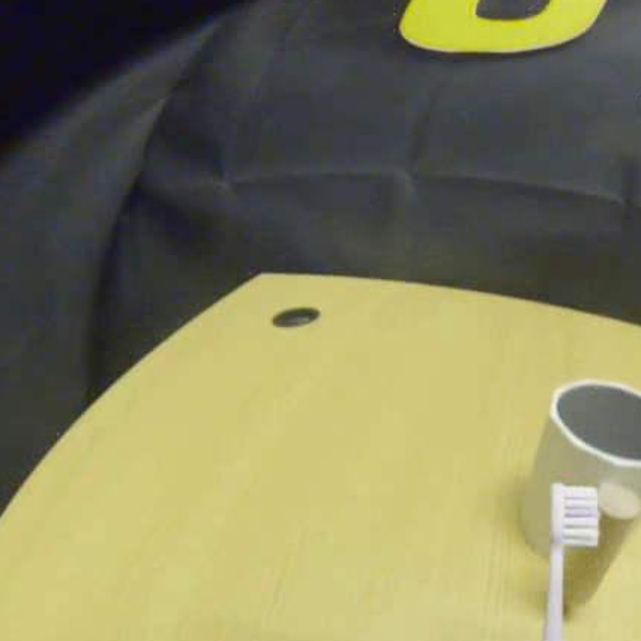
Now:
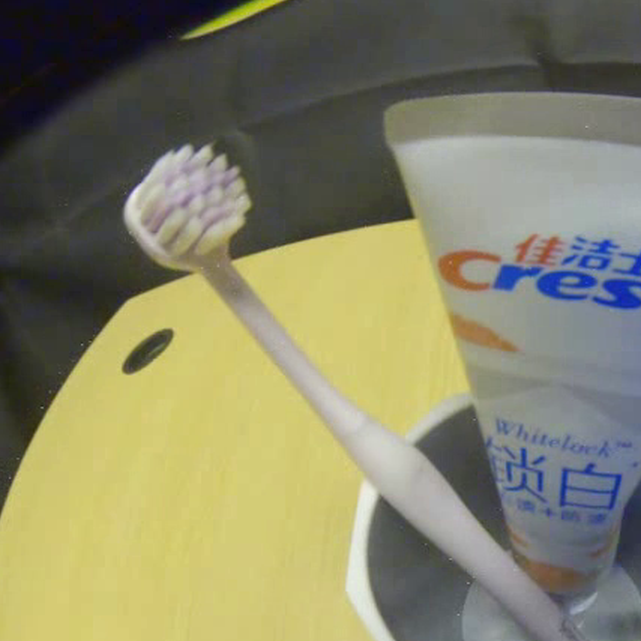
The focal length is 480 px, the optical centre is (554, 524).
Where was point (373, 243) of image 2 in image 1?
[477, 305]
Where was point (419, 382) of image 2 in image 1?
[508, 396]
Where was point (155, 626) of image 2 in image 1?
[298, 470]
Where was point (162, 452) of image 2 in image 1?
[318, 382]
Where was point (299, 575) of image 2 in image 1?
[427, 464]
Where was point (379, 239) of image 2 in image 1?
[482, 303]
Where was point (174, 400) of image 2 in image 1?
[326, 356]
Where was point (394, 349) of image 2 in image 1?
[492, 376]
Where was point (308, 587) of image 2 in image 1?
[432, 471]
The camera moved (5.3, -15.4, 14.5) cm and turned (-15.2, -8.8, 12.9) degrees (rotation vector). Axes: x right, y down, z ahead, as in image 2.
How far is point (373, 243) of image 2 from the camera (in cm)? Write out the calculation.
Same point in image 1: (477, 305)
Lens distortion: too large to triangulate
Depth: about 34.4 cm
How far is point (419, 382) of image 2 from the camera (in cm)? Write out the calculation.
Same point in image 1: (508, 396)
Lens distortion: too large to triangulate
Depth: about 25.4 cm
